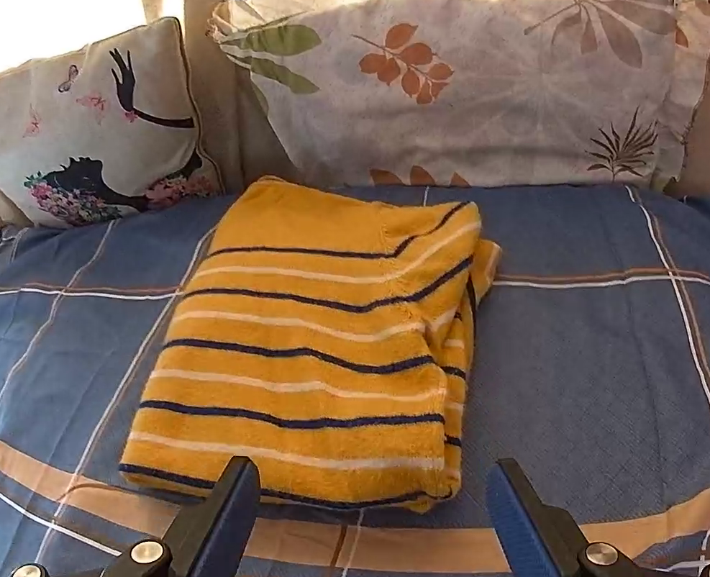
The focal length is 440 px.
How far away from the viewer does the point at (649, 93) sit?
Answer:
roughly 36cm
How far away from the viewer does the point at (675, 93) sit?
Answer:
roughly 35cm
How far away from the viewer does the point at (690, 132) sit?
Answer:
roughly 40cm
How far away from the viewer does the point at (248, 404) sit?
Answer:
roughly 26cm
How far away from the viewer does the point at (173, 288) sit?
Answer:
roughly 45cm
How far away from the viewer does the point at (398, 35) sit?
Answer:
roughly 38cm
